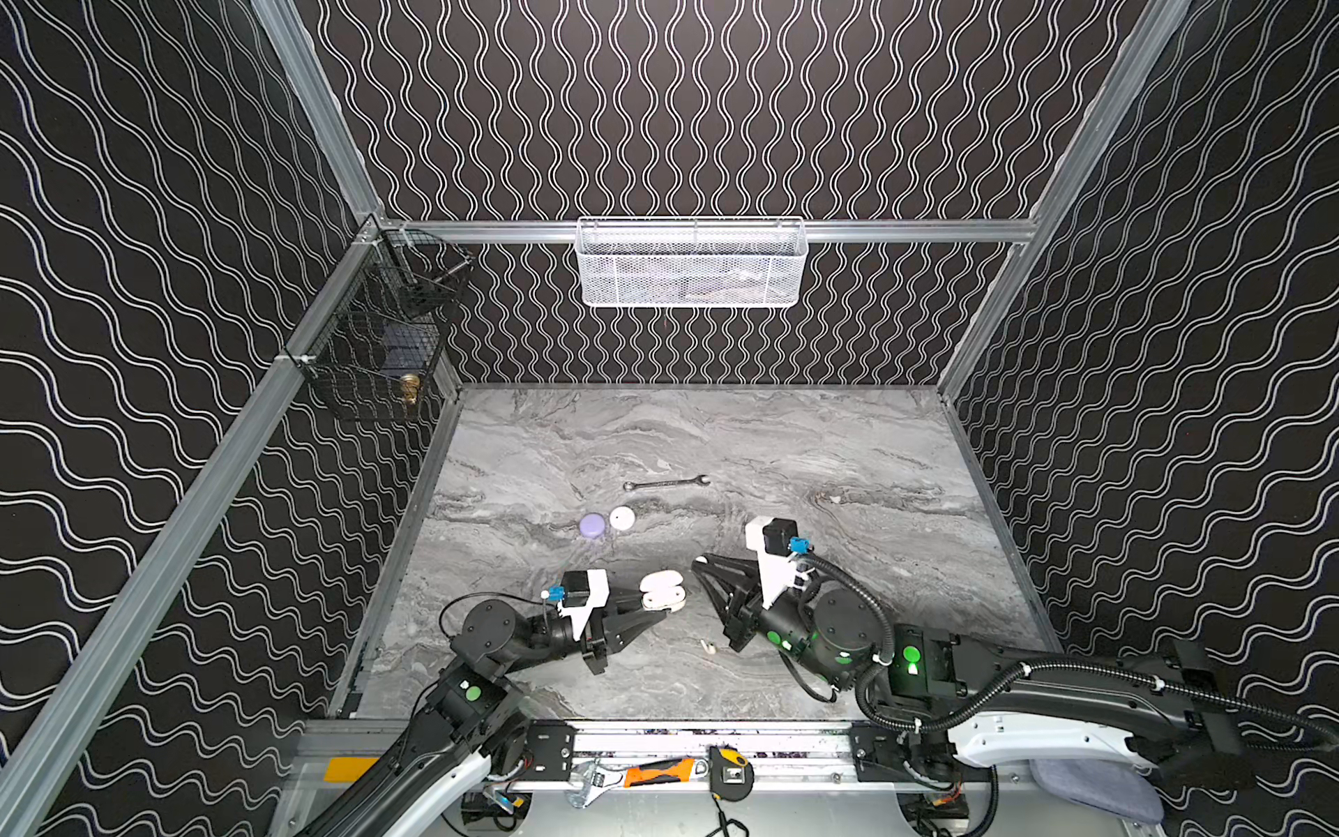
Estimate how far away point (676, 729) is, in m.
0.79
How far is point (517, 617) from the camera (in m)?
0.56
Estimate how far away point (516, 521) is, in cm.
101.0
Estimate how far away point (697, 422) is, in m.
1.17
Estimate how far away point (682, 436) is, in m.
1.14
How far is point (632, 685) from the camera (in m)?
0.83
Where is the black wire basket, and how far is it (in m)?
(376, 353), 0.949 m
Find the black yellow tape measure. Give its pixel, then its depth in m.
(727, 768), 0.719 m
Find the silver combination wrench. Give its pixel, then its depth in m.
(701, 480), 1.062 m
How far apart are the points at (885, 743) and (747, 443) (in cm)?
59.3
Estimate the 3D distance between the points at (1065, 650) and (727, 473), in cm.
66.0
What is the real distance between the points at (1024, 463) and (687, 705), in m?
0.76
